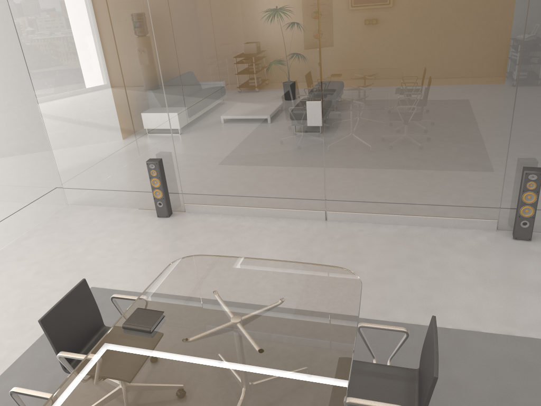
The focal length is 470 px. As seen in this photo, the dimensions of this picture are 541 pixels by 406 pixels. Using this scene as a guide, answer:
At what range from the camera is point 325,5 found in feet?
13.8

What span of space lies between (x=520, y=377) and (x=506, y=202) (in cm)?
201

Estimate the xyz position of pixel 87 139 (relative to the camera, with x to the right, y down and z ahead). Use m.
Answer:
(-2.18, -0.76, 5.59)

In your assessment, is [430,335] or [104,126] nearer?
[430,335]

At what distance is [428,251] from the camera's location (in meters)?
4.43

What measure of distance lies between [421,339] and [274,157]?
2.43 meters

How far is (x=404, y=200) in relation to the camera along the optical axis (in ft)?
15.7

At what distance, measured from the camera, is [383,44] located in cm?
421

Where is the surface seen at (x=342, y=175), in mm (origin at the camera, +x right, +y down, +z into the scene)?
(745, -288, 4873)

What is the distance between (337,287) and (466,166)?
2.37 meters

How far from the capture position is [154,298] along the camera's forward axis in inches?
113

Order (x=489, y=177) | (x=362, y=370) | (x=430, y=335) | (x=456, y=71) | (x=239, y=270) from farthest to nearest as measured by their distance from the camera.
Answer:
1. (x=489, y=177)
2. (x=456, y=71)
3. (x=239, y=270)
4. (x=362, y=370)
5. (x=430, y=335)

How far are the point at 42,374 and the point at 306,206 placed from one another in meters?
2.96

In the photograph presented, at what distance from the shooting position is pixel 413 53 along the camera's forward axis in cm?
418

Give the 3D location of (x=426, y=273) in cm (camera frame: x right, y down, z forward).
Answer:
(137, 62, 412)

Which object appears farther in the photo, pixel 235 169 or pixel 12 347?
pixel 235 169

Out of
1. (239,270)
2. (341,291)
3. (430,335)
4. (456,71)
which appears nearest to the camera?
(430,335)

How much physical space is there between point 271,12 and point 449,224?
273 centimetres

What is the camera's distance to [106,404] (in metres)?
2.17

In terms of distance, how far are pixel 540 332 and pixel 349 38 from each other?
2.86 meters

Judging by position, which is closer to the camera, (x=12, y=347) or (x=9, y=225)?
(x=12, y=347)

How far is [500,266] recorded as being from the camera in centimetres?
411

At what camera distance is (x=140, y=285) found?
4.31 meters
